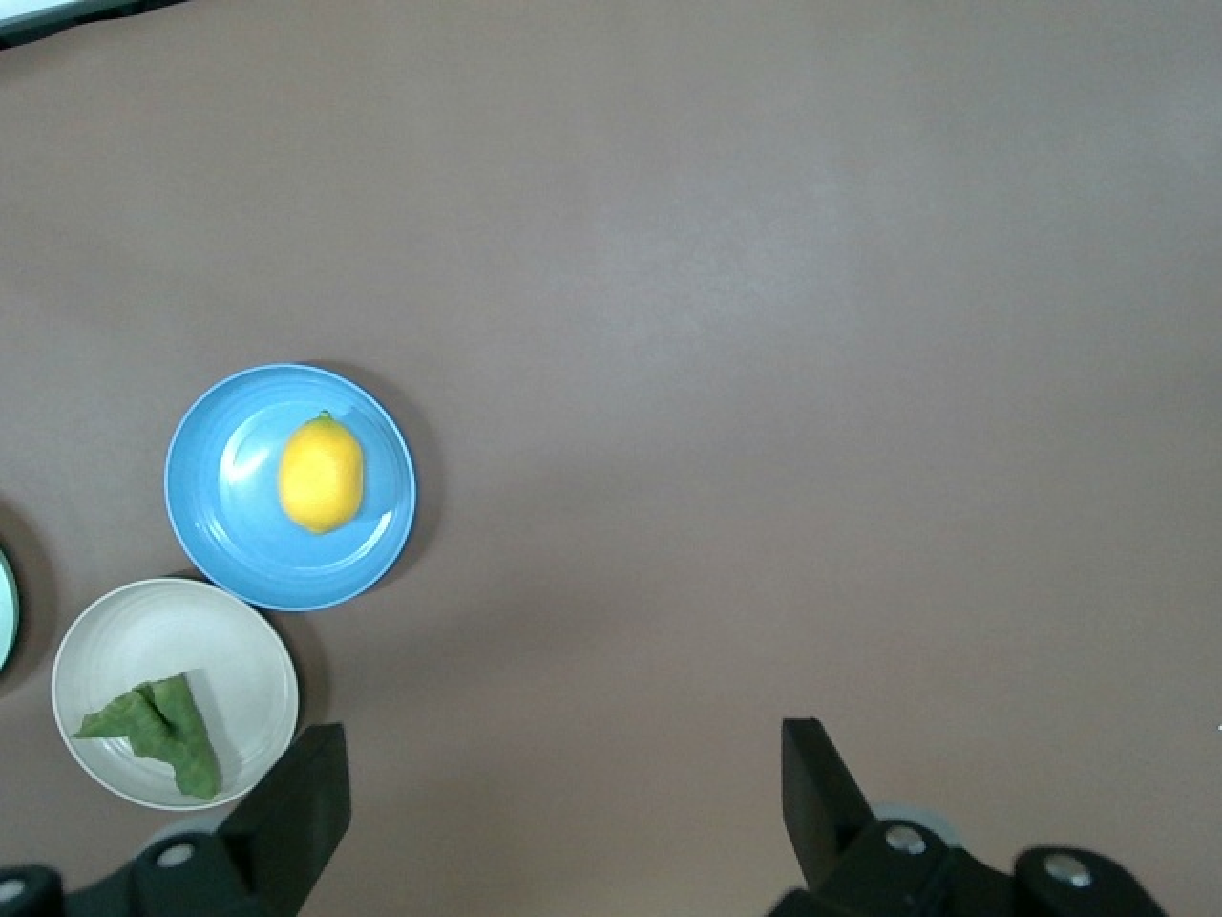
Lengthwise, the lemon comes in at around 9.0cm.
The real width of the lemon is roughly 5.8cm.
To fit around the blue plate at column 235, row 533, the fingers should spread 19.8cm.
